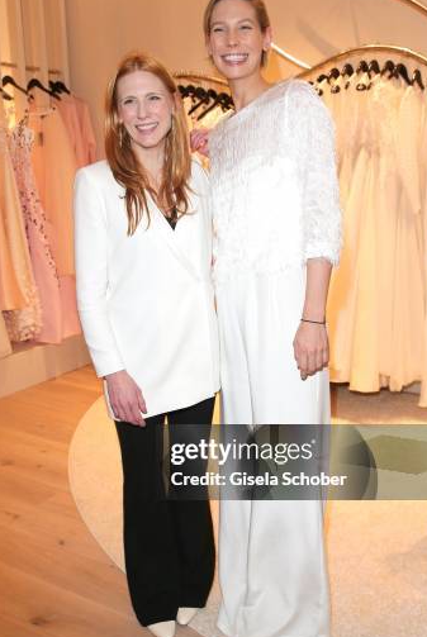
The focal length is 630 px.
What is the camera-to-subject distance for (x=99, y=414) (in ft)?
11.0

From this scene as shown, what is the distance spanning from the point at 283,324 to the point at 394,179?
1897mm

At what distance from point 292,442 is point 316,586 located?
38 centimetres

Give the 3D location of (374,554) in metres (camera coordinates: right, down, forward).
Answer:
(0.53, 0.77, 2.03)

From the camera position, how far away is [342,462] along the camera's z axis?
2687mm

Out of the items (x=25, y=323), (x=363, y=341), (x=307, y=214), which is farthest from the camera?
(x=25, y=323)

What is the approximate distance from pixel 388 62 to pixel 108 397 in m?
2.33

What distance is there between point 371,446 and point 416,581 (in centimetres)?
98

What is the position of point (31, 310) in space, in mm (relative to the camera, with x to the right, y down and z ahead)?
(-1089, -45, 3741)

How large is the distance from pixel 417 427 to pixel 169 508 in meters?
1.78

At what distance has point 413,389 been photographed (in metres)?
3.50

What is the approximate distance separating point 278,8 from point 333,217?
2.71 meters

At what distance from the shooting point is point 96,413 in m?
3.37

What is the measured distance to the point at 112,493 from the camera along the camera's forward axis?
8.17 feet

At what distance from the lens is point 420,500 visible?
2.37 m

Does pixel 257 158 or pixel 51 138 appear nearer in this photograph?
pixel 257 158

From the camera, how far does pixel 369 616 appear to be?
1.72m

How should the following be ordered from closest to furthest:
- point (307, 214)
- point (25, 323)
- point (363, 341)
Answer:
point (307, 214) → point (363, 341) → point (25, 323)

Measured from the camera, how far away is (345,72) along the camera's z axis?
10.3 ft

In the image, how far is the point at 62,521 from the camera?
2.28 metres

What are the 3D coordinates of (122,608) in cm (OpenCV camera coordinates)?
(-26, 83, 178)

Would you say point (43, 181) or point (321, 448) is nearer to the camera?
point (321, 448)
